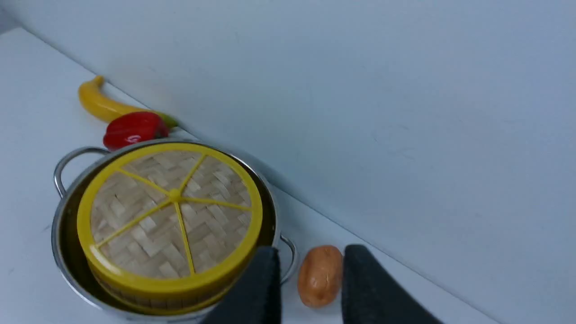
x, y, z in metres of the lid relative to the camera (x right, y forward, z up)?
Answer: (-0.154, 0.503, -0.048)
